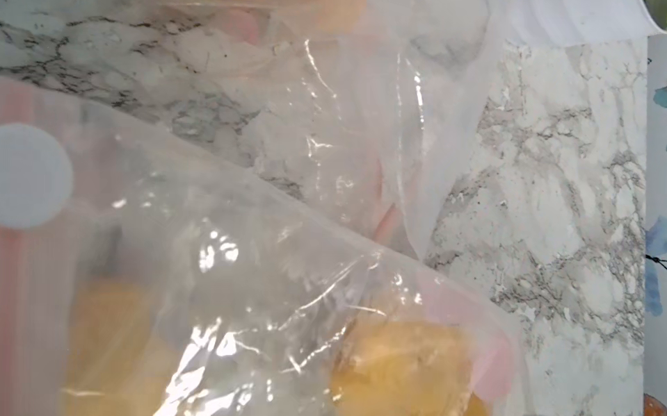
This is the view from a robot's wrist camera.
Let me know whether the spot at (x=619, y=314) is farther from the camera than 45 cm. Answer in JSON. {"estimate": true}
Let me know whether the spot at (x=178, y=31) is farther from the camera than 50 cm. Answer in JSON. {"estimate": false}
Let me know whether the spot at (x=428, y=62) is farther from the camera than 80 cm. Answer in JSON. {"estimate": false}
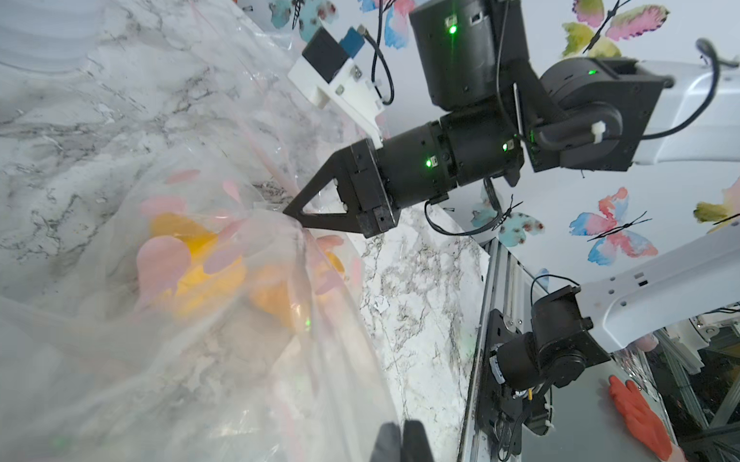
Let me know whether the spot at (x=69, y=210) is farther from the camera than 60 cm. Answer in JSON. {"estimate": false}
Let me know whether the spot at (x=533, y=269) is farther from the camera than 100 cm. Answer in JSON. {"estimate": false}
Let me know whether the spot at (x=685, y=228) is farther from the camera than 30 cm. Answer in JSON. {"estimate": true}
